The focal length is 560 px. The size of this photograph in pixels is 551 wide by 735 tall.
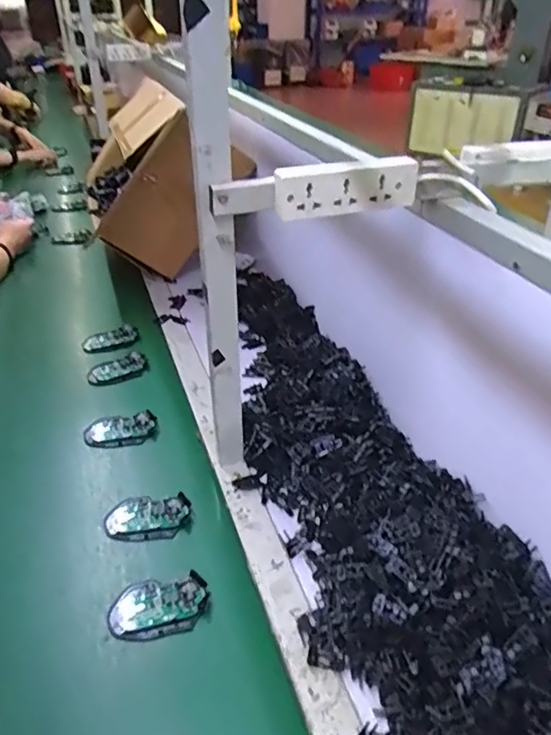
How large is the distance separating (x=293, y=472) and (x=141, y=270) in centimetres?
83.5

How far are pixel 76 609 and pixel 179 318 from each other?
635 mm

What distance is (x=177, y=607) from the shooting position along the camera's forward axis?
64.4cm

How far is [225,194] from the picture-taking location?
607 mm

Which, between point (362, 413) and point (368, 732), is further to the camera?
point (362, 413)

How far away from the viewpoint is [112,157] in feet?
5.037

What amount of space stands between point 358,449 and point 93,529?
391mm

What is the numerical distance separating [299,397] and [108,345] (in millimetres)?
433

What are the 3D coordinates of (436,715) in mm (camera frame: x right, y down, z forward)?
(147, 319, 507)

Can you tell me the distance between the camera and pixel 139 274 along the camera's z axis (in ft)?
4.659

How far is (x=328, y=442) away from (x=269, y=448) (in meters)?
0.091

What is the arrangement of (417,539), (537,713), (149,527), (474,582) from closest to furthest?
1. (537,713)
2. (474,582)
3. (417,539)
4. (149,527)

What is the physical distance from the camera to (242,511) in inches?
30.52

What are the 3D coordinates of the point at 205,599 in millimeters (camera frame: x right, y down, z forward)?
(-82, 275, 656)

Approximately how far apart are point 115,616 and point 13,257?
41.92 inches

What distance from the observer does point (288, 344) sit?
108.8 cm

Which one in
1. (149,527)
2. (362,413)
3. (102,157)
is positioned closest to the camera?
(149,527)

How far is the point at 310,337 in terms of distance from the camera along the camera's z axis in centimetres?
106.1

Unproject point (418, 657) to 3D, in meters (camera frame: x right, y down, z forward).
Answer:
(0.146, 0.296, 0.565)

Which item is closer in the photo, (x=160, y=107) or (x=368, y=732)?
(x=368, y=732)

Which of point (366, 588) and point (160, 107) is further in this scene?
point (160, 107)

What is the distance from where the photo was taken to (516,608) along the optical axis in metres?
0.566

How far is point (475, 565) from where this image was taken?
60.5cm
